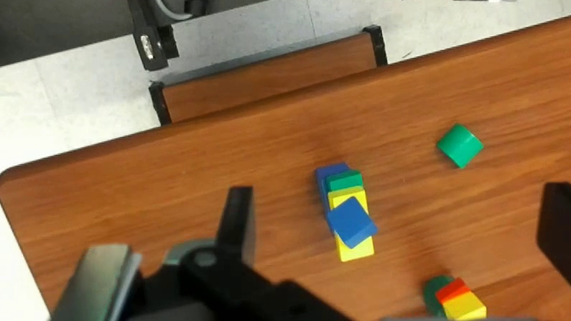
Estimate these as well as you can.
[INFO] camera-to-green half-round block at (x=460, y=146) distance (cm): 50
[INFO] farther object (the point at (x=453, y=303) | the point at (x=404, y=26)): point at (x=404, y=26)
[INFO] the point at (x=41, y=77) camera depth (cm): 118
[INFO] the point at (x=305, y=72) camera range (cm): 118
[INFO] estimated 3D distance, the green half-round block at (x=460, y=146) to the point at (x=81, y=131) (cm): 96
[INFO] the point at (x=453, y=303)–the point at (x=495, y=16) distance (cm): 102
